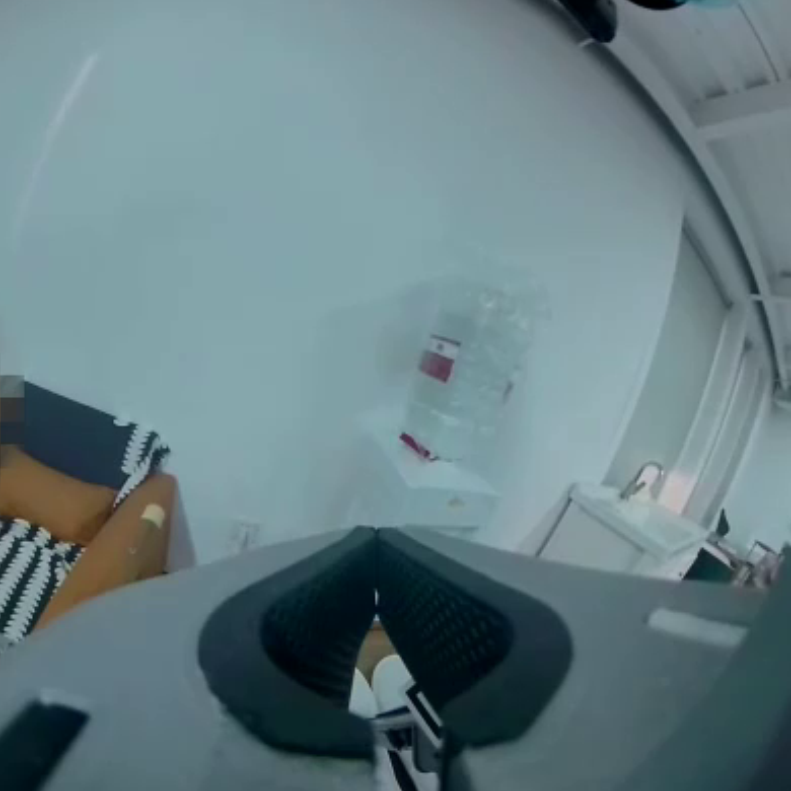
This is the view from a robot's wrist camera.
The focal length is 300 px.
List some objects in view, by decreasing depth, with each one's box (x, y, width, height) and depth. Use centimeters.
1. white cabinet: [540, 487, 166, 93]; 106.2 cm
2. clear plastic water jug: [402, 280, 144, 182]; 69.4 cm

